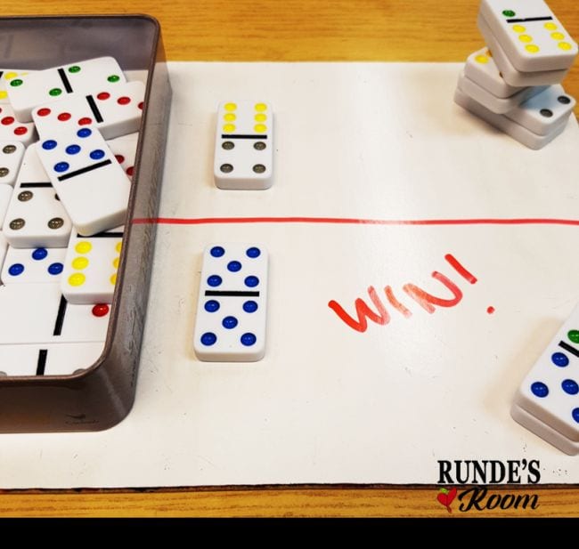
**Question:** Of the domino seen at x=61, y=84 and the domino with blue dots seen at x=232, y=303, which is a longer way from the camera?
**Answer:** the domino

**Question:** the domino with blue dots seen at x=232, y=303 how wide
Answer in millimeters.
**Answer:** approx. 25 millimeters

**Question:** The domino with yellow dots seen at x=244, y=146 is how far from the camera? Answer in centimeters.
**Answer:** approx. 46.5 centimeters

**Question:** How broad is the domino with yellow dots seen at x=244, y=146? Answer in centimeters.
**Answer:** approx. 2.4 centimeters

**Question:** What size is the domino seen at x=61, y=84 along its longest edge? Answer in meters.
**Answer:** approx. 0.049 meters

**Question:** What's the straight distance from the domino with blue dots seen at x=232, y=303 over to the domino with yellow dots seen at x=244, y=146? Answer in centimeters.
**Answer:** approx. 8.3 centimeters

